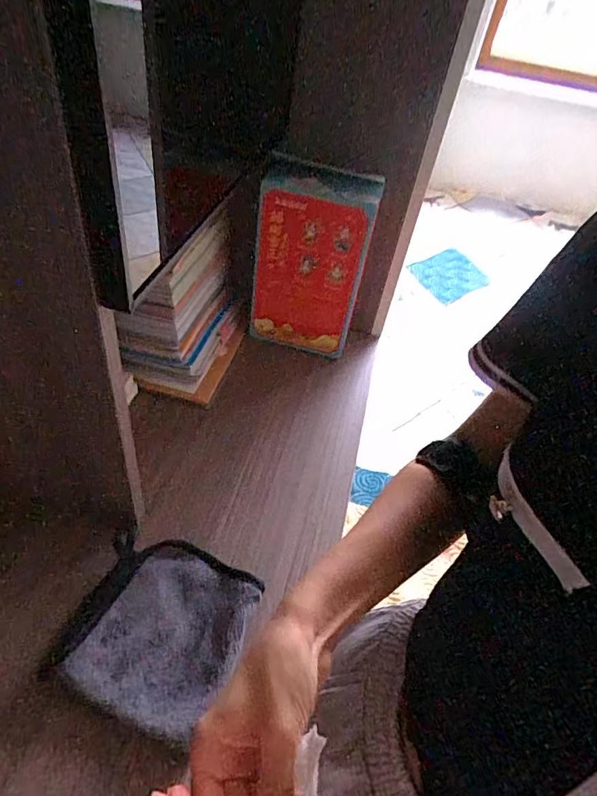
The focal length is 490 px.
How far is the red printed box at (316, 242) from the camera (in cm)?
70.4
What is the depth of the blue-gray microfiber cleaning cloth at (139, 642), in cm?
46.1
